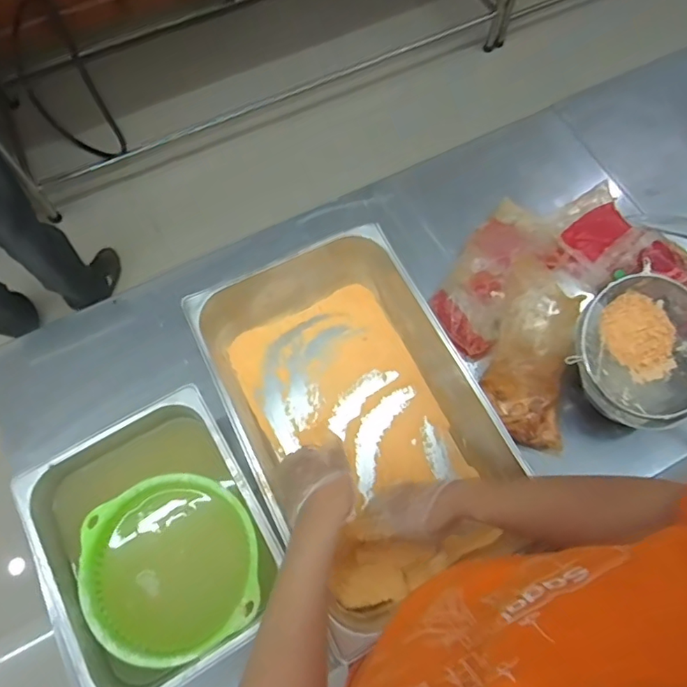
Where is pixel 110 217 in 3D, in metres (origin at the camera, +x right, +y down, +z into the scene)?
(-0.949, -0.514, 2.176)

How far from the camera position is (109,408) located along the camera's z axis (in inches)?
34.15

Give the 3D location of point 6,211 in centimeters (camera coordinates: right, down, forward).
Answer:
(-86.1, -33.8, 136.4)

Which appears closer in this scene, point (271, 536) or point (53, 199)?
point (271, 536)

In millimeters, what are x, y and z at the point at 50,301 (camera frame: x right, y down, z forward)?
(-1019, -145, 1858)

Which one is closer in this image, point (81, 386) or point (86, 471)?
point (86, 471)

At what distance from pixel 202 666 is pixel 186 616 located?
7.1cm

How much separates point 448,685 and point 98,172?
2220mm

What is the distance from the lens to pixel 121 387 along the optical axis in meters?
0.892

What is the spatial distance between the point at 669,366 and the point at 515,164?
0.502 metres

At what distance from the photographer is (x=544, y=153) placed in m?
1.058

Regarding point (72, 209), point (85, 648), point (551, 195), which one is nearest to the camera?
point (85, 648)

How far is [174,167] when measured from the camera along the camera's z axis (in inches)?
90.68

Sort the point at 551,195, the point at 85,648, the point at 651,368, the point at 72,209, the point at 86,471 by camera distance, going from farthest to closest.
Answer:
the point at 72,209
the point at 551,195
the point at 651,368
the point at 86,471
the point at 85,648

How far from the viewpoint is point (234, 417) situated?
722 millimetres

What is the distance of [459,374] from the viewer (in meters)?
0.755

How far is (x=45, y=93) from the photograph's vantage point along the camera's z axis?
200.8cm

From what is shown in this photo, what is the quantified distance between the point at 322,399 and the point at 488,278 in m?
0.357

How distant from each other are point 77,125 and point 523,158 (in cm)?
178.2

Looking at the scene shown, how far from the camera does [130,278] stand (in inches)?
90.60

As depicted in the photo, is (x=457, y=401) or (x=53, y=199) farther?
(x=53, y=199)

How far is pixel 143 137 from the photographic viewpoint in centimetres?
235.4

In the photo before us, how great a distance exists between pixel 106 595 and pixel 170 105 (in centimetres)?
233.6
